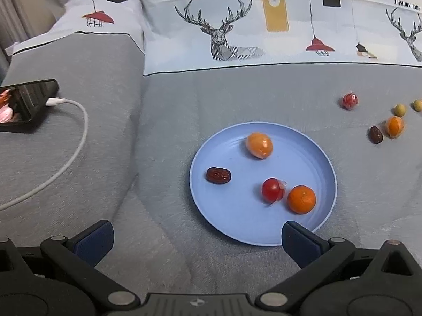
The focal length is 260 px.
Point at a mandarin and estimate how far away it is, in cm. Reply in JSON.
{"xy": [302, 199], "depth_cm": 29.7}
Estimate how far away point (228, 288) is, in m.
0.263
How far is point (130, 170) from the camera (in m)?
0.320
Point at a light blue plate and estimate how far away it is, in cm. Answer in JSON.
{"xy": [234, 206], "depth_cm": 32.3}
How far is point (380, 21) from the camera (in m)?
0.528
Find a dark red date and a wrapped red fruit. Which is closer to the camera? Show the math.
Dark red date: pixel (218, 175), depth ≈ 33.7 cm
Wrapped red fruit: pixel (272, 189), depth ≈ 30.6 cm
Comparison: 30.6 < 33.7
Answer: wrapped red fruit
